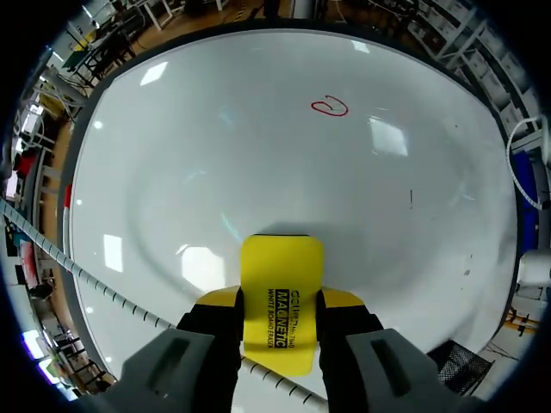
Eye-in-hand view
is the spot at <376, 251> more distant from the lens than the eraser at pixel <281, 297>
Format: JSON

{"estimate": true}

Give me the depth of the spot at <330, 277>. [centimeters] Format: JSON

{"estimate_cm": 12.6}

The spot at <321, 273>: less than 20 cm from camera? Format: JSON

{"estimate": true}

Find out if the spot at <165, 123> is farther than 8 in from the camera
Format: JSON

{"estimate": false}

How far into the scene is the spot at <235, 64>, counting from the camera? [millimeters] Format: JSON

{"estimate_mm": 148}

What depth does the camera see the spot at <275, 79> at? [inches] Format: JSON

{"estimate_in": 5.7}

